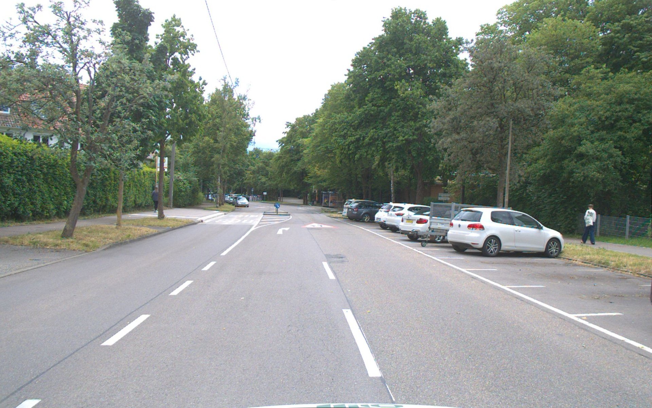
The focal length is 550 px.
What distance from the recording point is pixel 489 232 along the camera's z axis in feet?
56.2

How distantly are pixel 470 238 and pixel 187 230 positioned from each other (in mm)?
14006

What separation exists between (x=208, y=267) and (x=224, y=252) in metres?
3.46

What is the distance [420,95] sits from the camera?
119 ft

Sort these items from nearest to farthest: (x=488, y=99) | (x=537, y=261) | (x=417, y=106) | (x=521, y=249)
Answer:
(x=537, y=261)
(x=521, y=249)
(x=488, y=99)
(x=417, y=106)

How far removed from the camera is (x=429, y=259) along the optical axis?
1496 centimetres

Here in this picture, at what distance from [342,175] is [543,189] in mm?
29913

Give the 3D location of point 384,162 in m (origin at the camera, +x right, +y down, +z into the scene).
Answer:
(4.42, -3.01, 45.64)

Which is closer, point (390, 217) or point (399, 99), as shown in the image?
point (390, 217)

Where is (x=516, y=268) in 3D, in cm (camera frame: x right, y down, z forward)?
(463, 162, 1373)

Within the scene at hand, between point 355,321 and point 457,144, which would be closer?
point 355,321

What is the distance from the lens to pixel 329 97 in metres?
64.3

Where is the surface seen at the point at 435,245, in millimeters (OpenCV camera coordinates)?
(3875, 1584, 20298)

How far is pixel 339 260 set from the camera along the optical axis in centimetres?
1422

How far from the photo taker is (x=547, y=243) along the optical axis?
17.5 metres

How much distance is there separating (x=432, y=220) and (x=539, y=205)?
1547cm

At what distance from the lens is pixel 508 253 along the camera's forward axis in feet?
61.1

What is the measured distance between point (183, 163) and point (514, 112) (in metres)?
37.9

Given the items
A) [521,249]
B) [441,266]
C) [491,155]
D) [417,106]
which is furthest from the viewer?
[417,106]

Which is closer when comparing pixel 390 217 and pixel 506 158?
pixel 506 158

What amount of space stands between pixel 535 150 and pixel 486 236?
664 inches

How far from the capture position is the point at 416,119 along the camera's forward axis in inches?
1455

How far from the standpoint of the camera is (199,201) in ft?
223
